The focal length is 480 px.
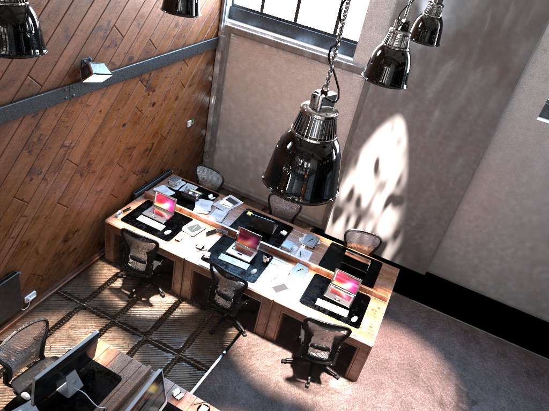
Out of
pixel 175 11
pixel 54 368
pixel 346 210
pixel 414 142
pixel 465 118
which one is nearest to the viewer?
pixel 54 368

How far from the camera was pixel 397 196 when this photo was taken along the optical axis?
7813mm

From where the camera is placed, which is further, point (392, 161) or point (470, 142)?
point (392, 161)

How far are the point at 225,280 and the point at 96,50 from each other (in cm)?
321

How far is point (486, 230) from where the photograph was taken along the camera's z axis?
780cm

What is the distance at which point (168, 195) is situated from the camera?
770cm

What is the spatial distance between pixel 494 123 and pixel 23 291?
6.71 meters

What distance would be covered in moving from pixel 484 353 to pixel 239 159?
5.35 metres

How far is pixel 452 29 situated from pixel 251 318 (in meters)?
4.86

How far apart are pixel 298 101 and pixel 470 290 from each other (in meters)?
4.48

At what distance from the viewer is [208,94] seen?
859 centimetres

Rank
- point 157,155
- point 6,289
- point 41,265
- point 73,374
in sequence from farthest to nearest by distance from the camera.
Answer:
point 157,155
point 41,265
point 6,289
point 73,374

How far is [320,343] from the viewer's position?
585 cm

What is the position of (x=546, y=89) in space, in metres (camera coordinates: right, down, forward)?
(3.74, -1.60, 6.54)

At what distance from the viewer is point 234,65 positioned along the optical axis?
27.3 feet

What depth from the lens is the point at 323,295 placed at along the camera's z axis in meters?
6.45

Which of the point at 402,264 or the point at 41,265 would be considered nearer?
the point at 41,265

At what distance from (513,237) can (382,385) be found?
3336mm

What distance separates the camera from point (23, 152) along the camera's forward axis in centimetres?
517

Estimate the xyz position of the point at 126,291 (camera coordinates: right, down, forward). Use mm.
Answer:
(-2124, 1237, 6837)

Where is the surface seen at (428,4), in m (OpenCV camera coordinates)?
(1.94, -2.54, 6.00)

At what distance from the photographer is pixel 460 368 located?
683cm

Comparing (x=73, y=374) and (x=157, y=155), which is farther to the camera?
(x=157, y=155)
